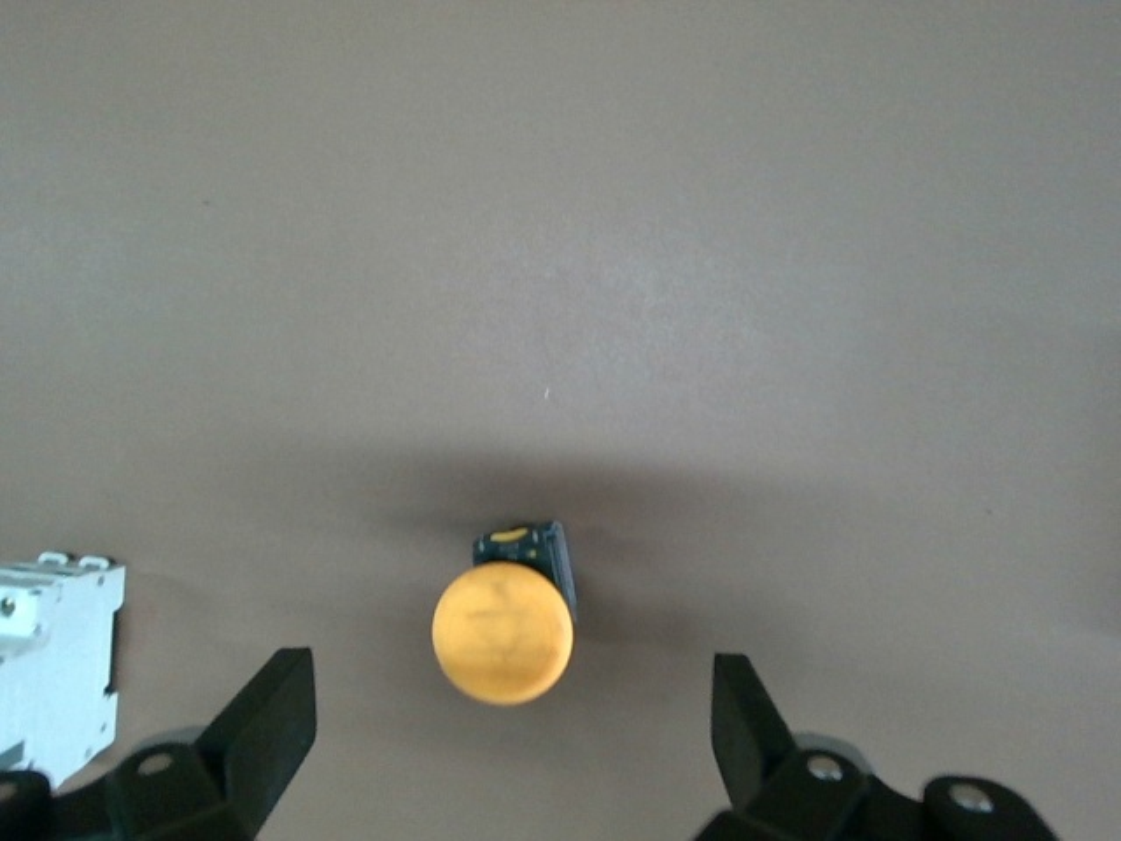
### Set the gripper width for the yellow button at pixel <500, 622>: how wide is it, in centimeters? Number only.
3.8

